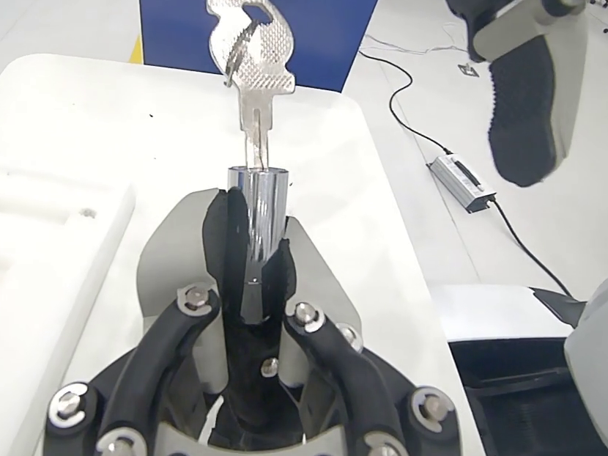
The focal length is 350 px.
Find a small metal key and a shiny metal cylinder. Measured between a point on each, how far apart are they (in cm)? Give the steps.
Small metal key: at (248, 50), depth ≈ 10.2 cm
Shiny metal cylinder: at (261, 187), depth ≈ 10.2 cm
Gap in the image plane ≈ 4.0 cm
Depth gap = 10.2 - 10.2 = 0.0 cm
Total distance = √(gap in the image plane² + depth gap²) = √(4.0² + 0.0²) = 4.0 cm
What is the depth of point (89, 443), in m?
0.07
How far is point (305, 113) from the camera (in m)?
0.59
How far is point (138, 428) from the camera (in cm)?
6.3
